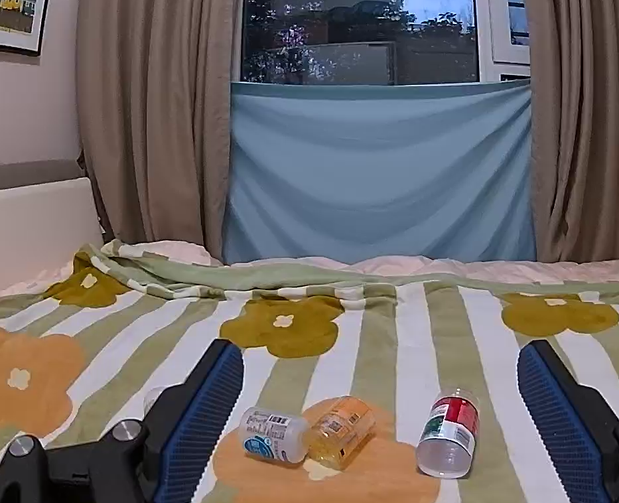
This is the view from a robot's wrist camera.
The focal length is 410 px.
**Question:** Distance of the blue-labelled cup at <274, 435> from the lens?
(a) 807 millimeters
(b) 450 millimeters
**Answer:** b

**Question:** is the camera less than 200 millimeters away from the red-and-green-labelled cup at <448, 434>
(a) Yes
(b) No
**Answer:** b

**Question:** Tell me the distance from the viewpoint to point <41, 326>.
(a) 1540 millimeters
(b) 706 millimeters
(c) 3361 millimeters
**Answer:** b

**Question:** distance from camera to point <483, 126>?
(a) 2366 millimeters
(b) 335 millimeters
(c) 642 millimeters
(d) 1233 millimeters
**Answer:** d

**Question:** Estimate the distance from the camera to point <475, 363>.
(a) 610 millimeters
(b) 1116 millimeters
**Answer:** a

**Question:** Which is nearer in depth, point <296, 345> or point <407, 103>?
(a) point <407, 103>
(b) point <296, 345>
**Answer:** b

**Question:** Estimate the distance from the camera to point <466, 4>.
(a) 4058 millimeters
(b) 2188 millimeters
(c) 1179 millimeters
(d) 636 millimeters
**Answer:** c

**Question:** From the camera, how far is point <278, 154>?
(a) 1379 millimeters
(b) 328 millimeters
(c) 2830 millimeters
(d) 672 millimeters
**Answer:** a

